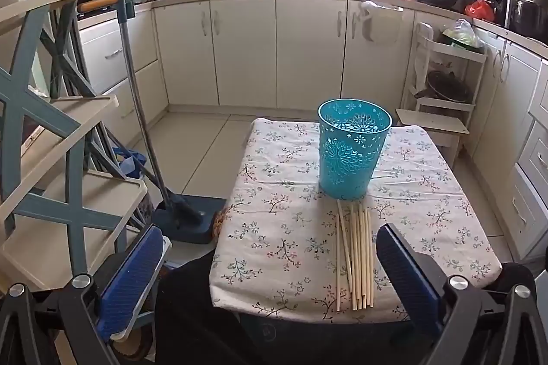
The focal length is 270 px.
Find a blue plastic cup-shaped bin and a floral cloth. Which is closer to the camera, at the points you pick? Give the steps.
Blue plastic cup-shaped bin: at (350, 165), depth ≈ 43.4 cm
Floral cloth: at (275, 255), depth ≈ 38.8 cm
Comparison: 38.8 < 43.4
Closer to the camera: floral cloth
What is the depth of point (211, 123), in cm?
162.4
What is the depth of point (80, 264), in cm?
25.1
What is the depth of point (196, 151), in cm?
139.0
